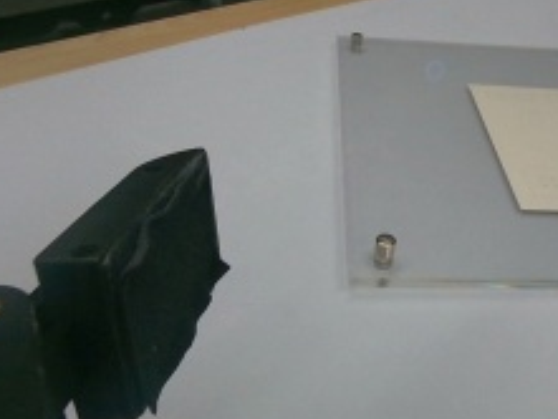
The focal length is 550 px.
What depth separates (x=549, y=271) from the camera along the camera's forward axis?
215 mm

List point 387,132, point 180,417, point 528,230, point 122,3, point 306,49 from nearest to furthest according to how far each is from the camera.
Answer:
point 180,417 → point 528,230 → point 387,132 → point 306,49 → point 122,3

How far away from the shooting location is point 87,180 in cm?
27.6

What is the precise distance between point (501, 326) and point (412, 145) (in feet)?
0.422

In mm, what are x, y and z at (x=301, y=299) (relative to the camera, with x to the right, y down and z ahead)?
(9, 34, 212)

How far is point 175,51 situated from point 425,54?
0.584 feet

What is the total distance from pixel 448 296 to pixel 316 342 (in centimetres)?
5.6

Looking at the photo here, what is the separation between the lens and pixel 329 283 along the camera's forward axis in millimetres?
217

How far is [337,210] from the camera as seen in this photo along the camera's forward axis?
0.252 metres

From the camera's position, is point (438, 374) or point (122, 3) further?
point (122, 3)

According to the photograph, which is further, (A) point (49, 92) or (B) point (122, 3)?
(B) point (122, 3)

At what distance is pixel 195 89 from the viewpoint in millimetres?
350

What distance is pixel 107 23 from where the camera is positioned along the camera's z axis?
212.6 centimetres

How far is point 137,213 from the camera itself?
0.085 metres

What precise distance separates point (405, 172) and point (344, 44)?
170 mm

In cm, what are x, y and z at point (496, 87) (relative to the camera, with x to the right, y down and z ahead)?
(14.7, -8.3, 35.1)

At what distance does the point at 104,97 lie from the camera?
343 millimetres

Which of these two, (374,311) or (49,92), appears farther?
(49,92)

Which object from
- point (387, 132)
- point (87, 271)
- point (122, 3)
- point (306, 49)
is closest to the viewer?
point (87, 271)

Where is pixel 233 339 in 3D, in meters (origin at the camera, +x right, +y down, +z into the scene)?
(-0.015, 0.046, 0.198)

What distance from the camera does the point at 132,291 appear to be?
0.078 m

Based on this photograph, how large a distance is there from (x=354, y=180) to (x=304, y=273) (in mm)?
68

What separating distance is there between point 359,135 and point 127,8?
2.076m
